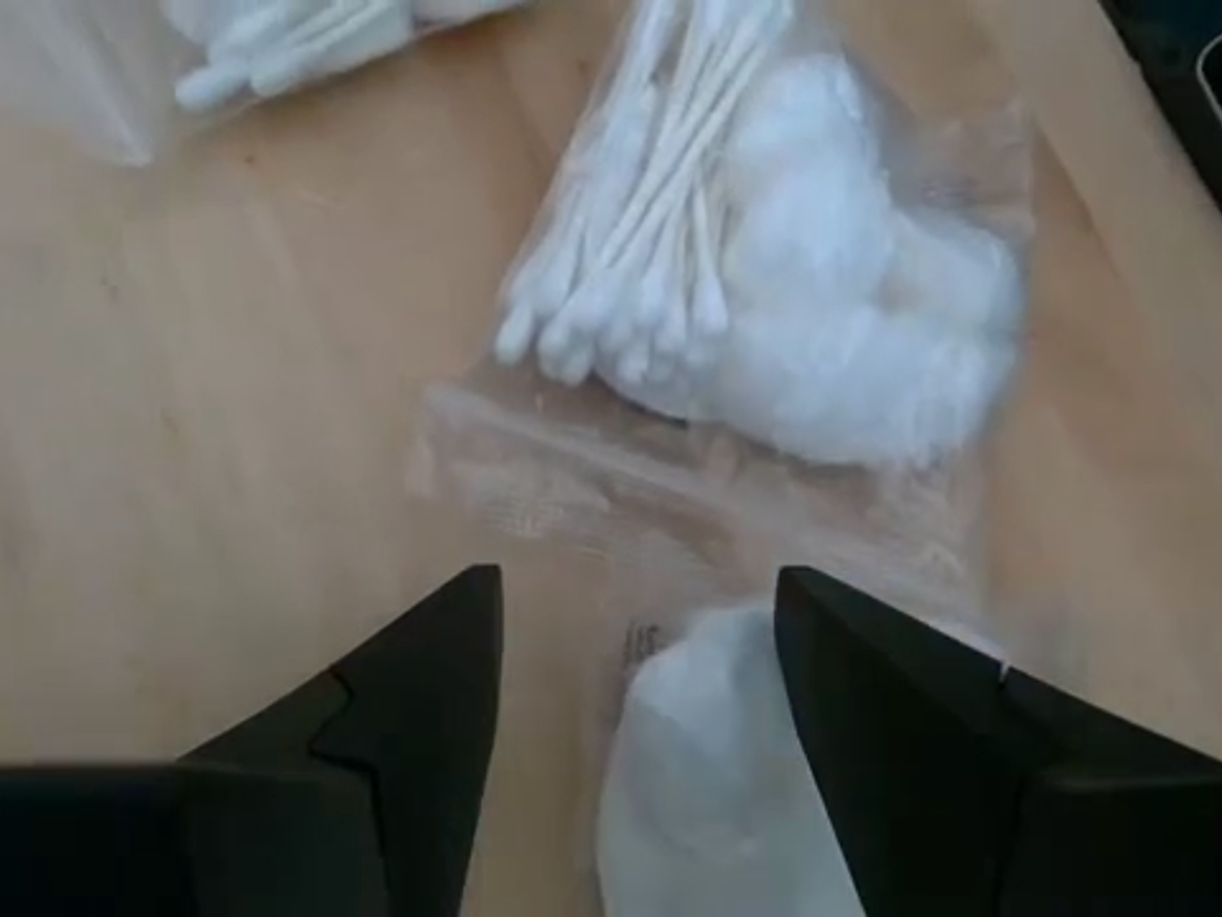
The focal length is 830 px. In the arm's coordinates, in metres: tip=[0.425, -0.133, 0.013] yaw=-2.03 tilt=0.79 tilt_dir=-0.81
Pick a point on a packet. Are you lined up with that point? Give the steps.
Packet: at (729, 765)
Where the gripper would land if it went straight down: (602, 631)
Offset right in the picture ≈ 0.011 m
Offset up in the picture ≈ -0.019 m
Picture right, in the arm's axes = (cos(yaw), sin(yaw)) = (cos(-2.03), sin(-2.03)) = (-0.443, -0.896)
Picture up, in the arm's axes = (-sin(yaw), cos(yaw)) = (0.896, -0.443)
Move = offset right × picture right + offset up × picture up = 0.011 × (-0.443, -0.896) + (-0.019) × (0.896, -0.443) = (-0.022, -0.001) m
Goal = tip + move = (0.425, -0.133) + (-0.022, -0.001) = (0.403, -0.134) m
Distance to move = √((-0.022)² + (-0.001)²) = 0.022 m
Lined up (within 0.02 m)? 0.022 ≥ 0.02, so no
